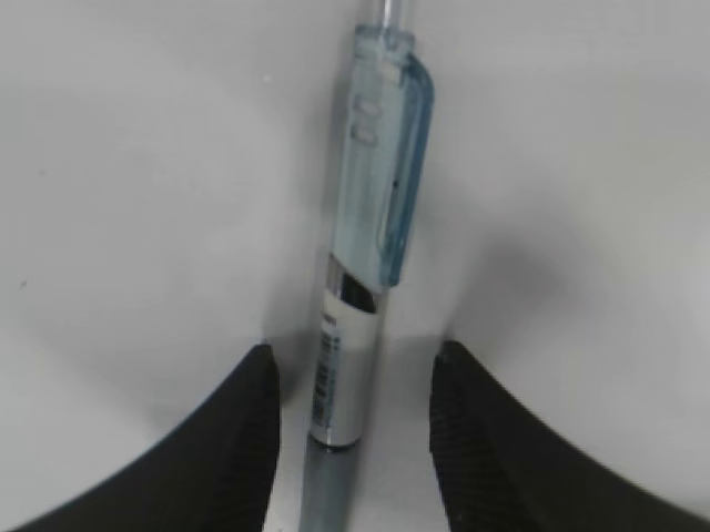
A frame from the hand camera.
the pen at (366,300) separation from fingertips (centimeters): 2
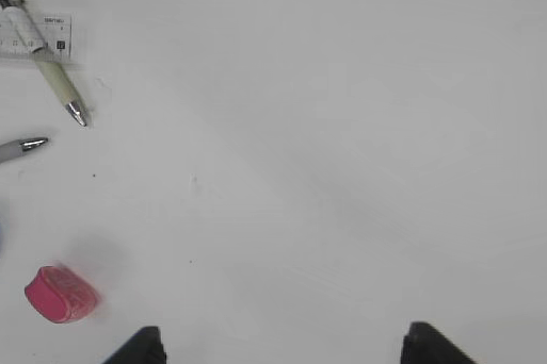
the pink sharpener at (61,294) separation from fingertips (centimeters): 24
